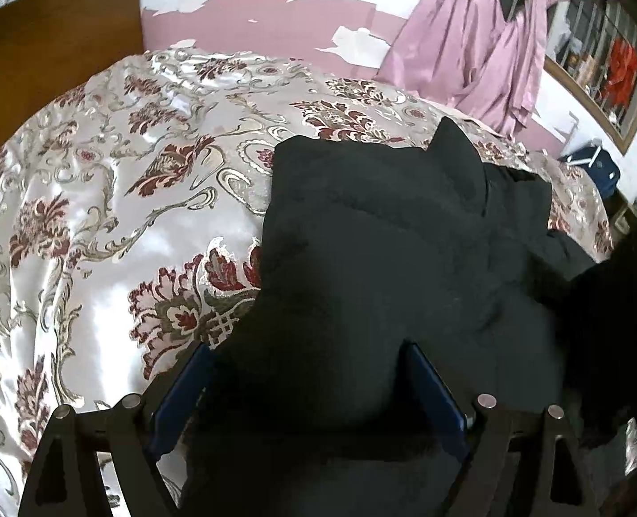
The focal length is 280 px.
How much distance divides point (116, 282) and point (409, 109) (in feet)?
2.67

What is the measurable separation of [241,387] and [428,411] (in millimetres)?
82

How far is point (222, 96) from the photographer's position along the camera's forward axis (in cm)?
58.5

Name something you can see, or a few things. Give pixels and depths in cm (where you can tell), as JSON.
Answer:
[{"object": "large black garment", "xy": [393, 250]}, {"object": "wooden headboard", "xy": [46, 46]}, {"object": "floral satin cover", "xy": [90, 210], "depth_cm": 28.4}]

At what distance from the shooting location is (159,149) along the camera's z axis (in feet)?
1.24

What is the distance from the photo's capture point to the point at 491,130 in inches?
34.26

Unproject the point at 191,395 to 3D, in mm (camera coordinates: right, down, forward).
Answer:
(-47, 50, 85)

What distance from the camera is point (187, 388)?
0.269 ft

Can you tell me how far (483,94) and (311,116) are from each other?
3.026 ft

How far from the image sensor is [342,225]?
16.2cm

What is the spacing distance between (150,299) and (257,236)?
0.09 metres

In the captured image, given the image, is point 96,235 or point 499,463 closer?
point 499,463

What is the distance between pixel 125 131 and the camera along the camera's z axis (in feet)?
1.44

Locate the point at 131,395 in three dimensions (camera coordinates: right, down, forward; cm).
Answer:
(-6.0, 4.3, 6.4)

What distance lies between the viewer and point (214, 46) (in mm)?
855

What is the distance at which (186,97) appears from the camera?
555 mm

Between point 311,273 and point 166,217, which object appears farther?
point 166,217

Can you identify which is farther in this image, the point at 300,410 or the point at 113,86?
the point at 113,86
